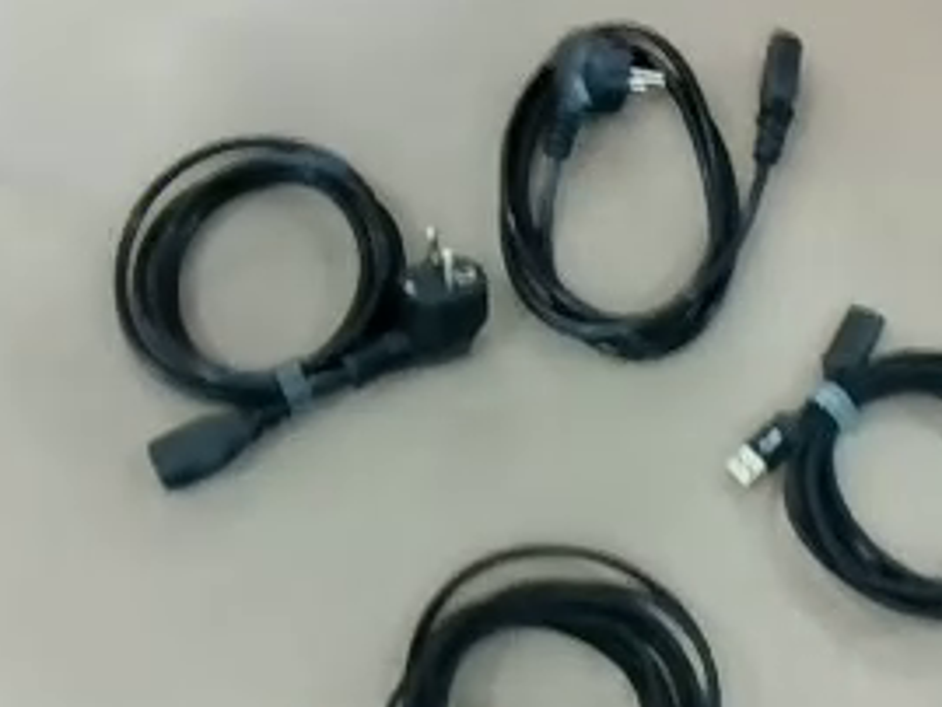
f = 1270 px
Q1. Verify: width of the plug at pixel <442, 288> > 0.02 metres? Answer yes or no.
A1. yes

